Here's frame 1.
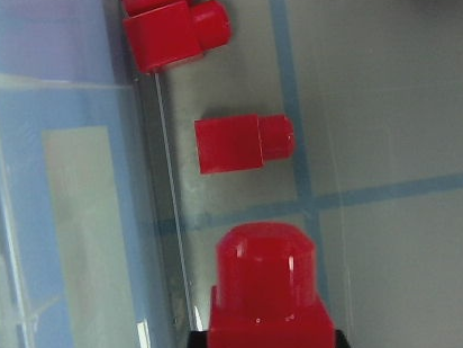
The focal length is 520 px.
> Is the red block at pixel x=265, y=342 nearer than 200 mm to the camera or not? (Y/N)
Y
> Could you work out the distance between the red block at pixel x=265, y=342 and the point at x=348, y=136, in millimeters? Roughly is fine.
About 226 mm
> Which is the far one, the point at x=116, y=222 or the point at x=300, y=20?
The point at x=300, y=20
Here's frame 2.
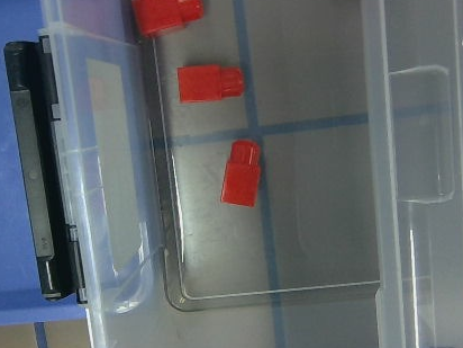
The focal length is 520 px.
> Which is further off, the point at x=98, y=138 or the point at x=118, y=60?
The point at x=118, y=60
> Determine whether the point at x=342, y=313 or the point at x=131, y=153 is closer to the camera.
The point at x=131, y=153
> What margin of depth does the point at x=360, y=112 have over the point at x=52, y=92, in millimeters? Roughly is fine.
About 161 mm
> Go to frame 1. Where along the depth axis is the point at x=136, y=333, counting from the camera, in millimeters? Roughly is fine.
About 276 mm
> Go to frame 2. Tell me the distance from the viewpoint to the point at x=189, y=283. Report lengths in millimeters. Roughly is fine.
About 510 mm
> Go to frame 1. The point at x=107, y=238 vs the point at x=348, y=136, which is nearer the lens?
The point at x=107, y=238
